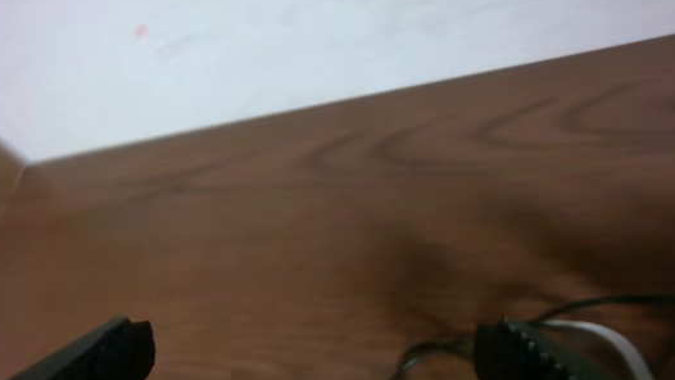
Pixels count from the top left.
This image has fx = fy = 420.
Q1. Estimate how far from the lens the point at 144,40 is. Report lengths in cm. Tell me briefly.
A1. From the lens, the point at 144,40 is about 50.7 cm away.

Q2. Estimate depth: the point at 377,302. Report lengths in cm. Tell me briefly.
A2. Looking through the camera, the point at 377,302 is about 39.9 cm away.

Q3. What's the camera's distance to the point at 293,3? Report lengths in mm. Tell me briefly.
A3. The point at 293,3 appears at a camera distance of 468 mm.

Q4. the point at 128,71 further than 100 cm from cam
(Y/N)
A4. N

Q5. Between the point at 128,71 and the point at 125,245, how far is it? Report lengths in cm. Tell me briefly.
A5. Measured point to point, the point at 125,245 and the point at 128,71 are 23.3 cm apart.

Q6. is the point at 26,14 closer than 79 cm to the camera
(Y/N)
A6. Y

